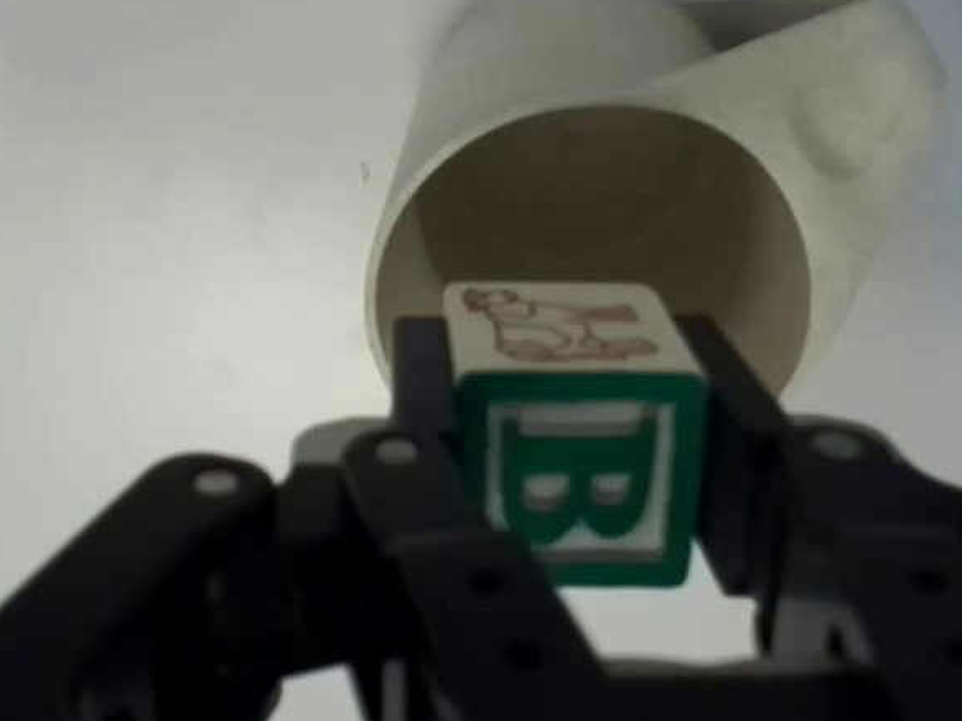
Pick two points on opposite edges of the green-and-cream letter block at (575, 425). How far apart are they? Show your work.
True size: about 4.2 cm
Edges: (575, 282), (575, 586)
Apparent size = 586 - 282 = 304 px
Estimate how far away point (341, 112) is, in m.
0.31
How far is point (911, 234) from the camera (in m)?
0.30
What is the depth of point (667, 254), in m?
0.28
